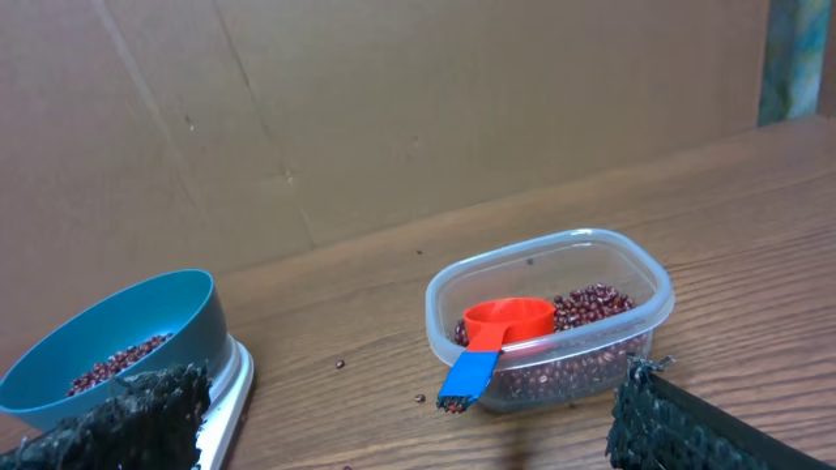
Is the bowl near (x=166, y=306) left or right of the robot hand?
Left.
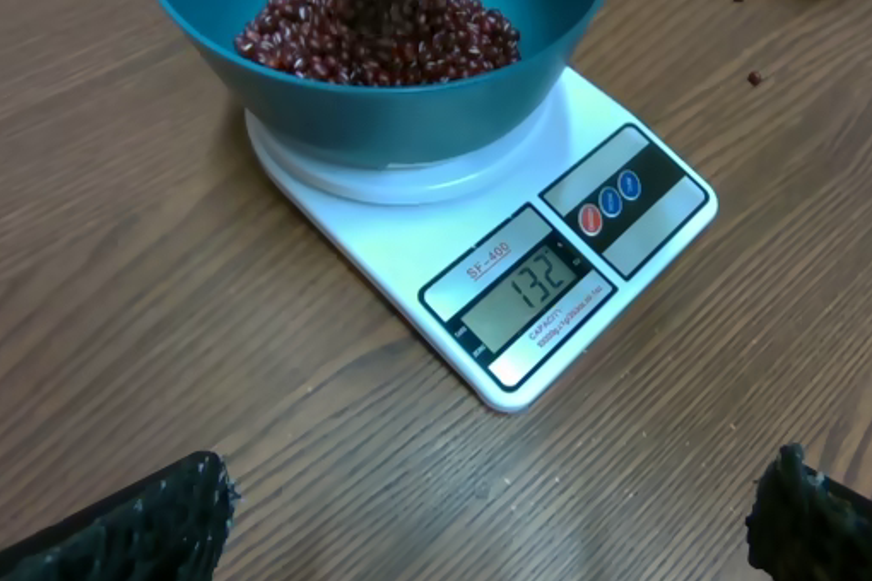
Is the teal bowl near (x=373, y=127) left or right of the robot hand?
Left.
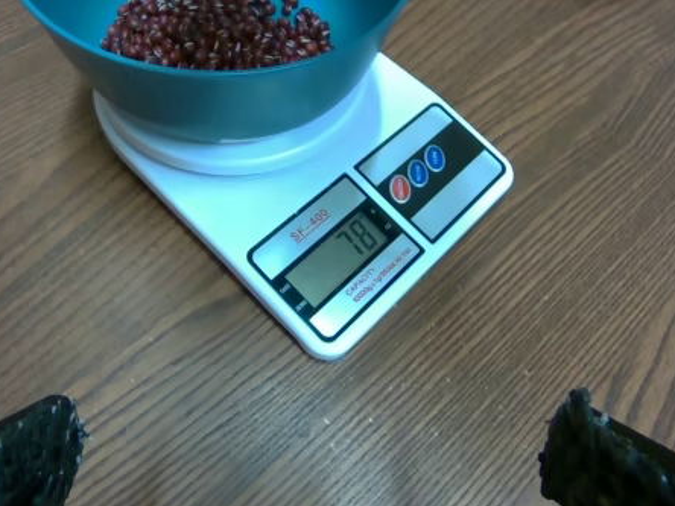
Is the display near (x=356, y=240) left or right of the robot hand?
Right.
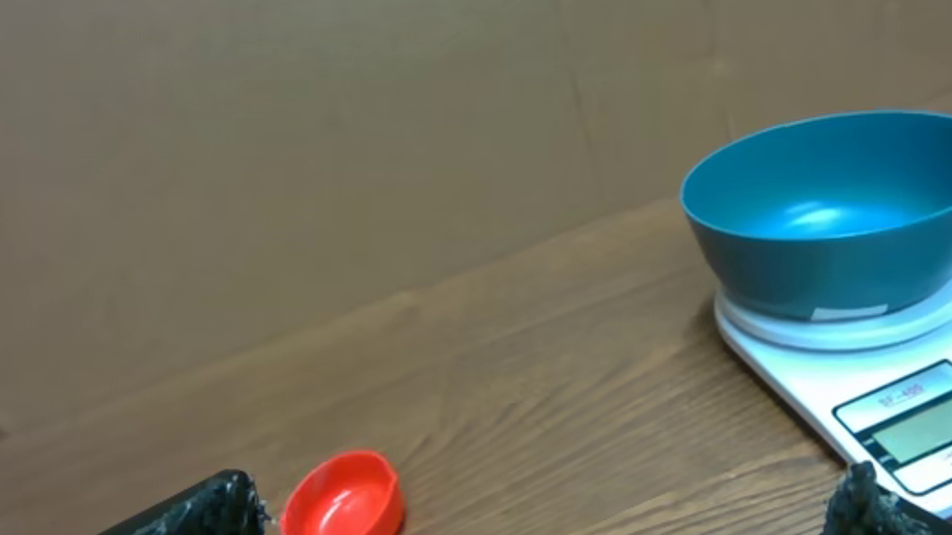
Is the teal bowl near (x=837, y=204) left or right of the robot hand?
Right.
